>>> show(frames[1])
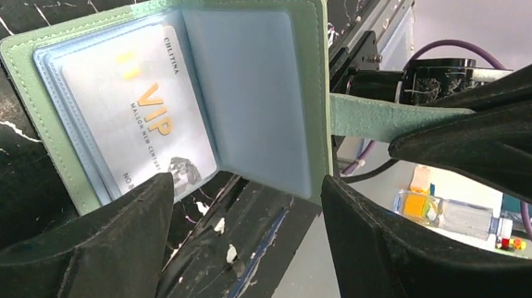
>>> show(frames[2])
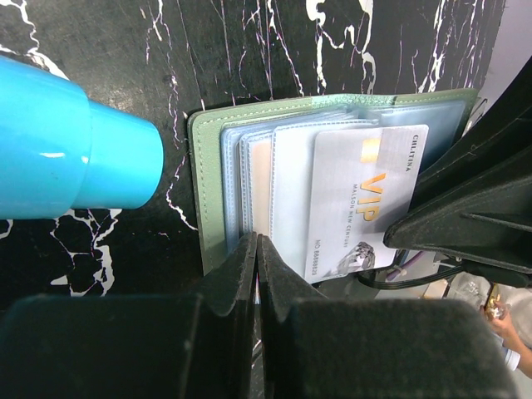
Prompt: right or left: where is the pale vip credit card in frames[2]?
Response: right

